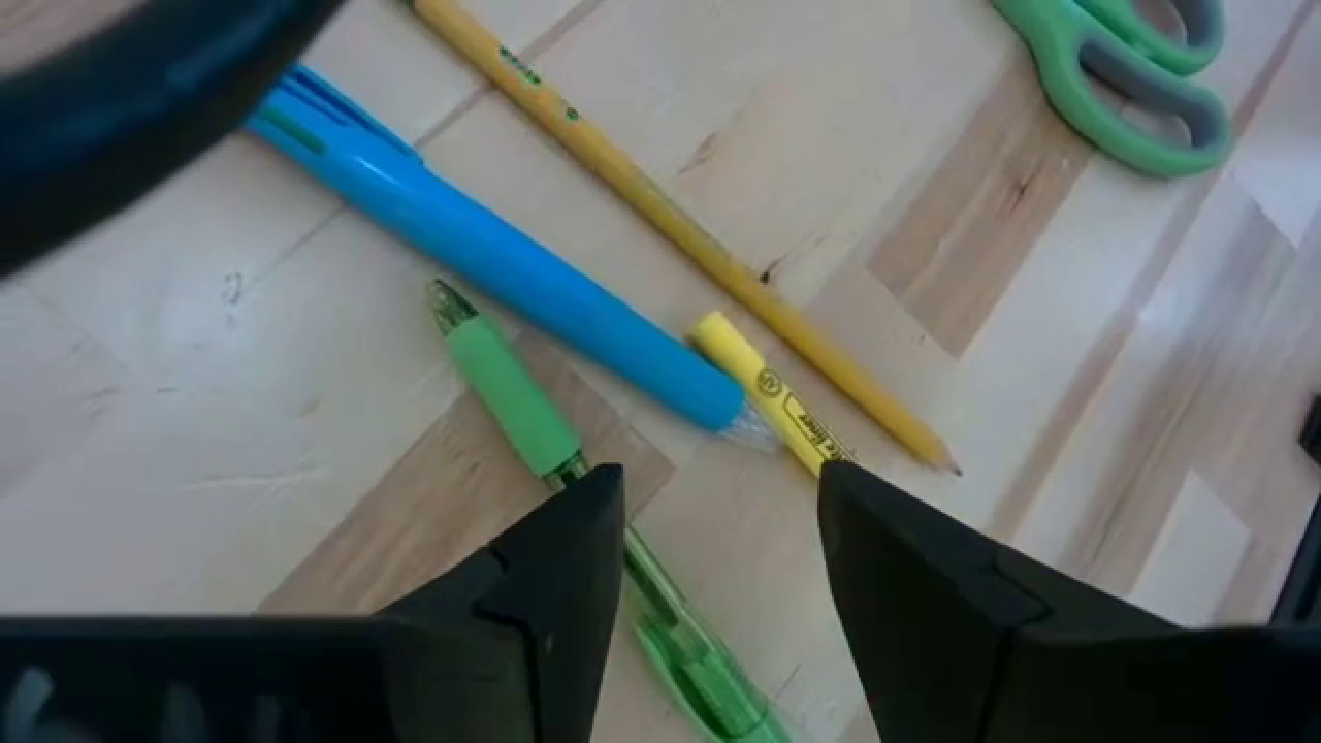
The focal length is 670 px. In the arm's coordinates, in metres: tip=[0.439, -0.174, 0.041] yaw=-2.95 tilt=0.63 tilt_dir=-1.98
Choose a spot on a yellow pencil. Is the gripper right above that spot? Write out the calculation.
Yellow pencil: pixel (517, 79)
Going straight down, the gripper lands at: (637, 492)
Gap right in the picture ≈ -0.031 m
Gap up in the picture ≈ 0.091 m
Picture right, in the arm's axes = (cos(yaw), sin(yaw)) = (cos(-2.95), sin(-2.95)) = (-0.982, -0.190)
Picture up, in the arm's axes = (-sin(yaw), cos(yaw)) = (0.190, -0.982)
Move = gap right · picture right + gap up · picture up = -0.031 · (-0.982, -0.190) + 0.091 · (0.190, -0.982) = (0.048, -0.083) m
Goal = tip + move = (0.439, -0.174) + (0.048, -0.083) = (0.487, -0.257) m
Distance to move = √(0.048² + (-0.083)²) = 0.096 m
Lined up (within 0.02 m)? 0.096 ≥ 0.02, so no
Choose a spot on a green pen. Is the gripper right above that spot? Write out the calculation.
Green pen: pixel (694, 663)
Going straight down, the gripper lands at: (637, 492)
Gap right in the picture ≈ 0.010 m
Gap up in the picture ≈ -0.036 m
Picture right, in the arm's axes = (cos(yaw), sin(yaw)) = (cos(-2.95), sin(-2.95)) = (-0.982, -0.190)
Picture up, in the arm's axes = (-sin(yaw), cos(yaw)) = (0.190, -0.982)
Move = gap right · picture right + gap up · picture up = 0.010 · (-0.982, -0.190) + (-0.036) · (0.190, -0.982) = (-0.017, 0.033) m
Goal = tip + move = (0.439, -0.174) + (-0.017, 0.033) = (0.422, -0.141) m
Distance to move = √((-0.017)² + 0.033²) = 0.037 m
Lined up (within 0.02 m)? 0.037 ≥ 0.02, so no
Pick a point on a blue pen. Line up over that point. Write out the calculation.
Blue pen: pixel (310, 120)
Going straight down, the gripper lands at: (637, 492)
Gap right in the picture ≈ -0.070 m
Gap up in the picture ≈ 0.070 m
Picture right, in the arm's axes = (cos(yaw), sin(yaw)) = (cos(-2.95), sin(-2.95)) = (-0.982, -0.190)
Picture up, in the arm's axes = (-sin(yaw), cos(yaw)) = (0.190, -0.982)
Move = gap right · picture right + gap up · picture up = -0.070 · (-0.982, -0.190) + 0.070 · (0.190, -0.982) = (0.082, -0.055) m
Goal = tip + move = (0.439, -0.174) + (0.082, -0.055) = (0.521, -0.229) m
Distance to move = √(0.082² + (-0.055)²) = 0.099 m
Lined up before the move (within 0.02 m)? 0.099 ≥ 0.02, so no
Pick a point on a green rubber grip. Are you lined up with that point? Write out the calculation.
Green rubber grip: pixel (543, 436)
Going straight down, the gripper lands at: (637, 492)
Gap right in the picture ≈ -0.023 m
Gap up in the picture ≈ 0.012 m
Picture right, in the arm's axes = (cos(yaw), sin(yaw)) = (cos(-2.95), sin(-2.95)) = (-0.982, -0.190)
Picture up, in the arm's axes = (-sin(yaw), cos(yaw)) = (0.190, -0.982)
Move = gap right · picture right + gap up · picture up = -0.023 · (-0.982, -0.190) + 0.012 · (0.190, -0.982) = (0.025, -0.007) m
Goal = tip + move = (0.439, -0.174) + (0.025, -0.007) = (0.464, -0.181) m
Distance to move = √(0.025² + (-0.007)²) = 0.026 m
Lined up (within 0.02 m)? 0.026 ≥ 0.02, so no
